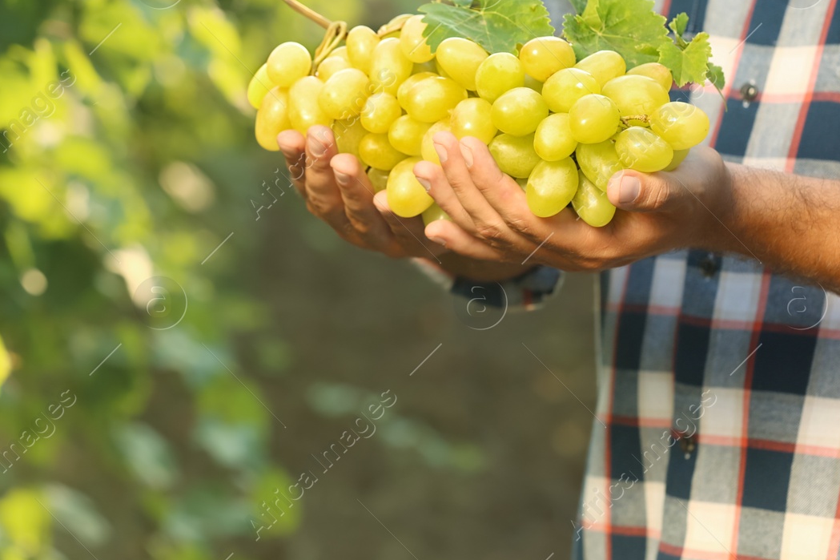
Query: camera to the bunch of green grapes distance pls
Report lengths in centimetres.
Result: 90.3cm
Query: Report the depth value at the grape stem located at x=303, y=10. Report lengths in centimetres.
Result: 97.5cm
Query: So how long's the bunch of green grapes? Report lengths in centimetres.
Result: 25.1cm
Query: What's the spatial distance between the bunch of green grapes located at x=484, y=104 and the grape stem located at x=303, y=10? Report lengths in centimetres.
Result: 13.6cm
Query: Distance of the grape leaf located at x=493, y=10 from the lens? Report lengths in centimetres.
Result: 91.9cm
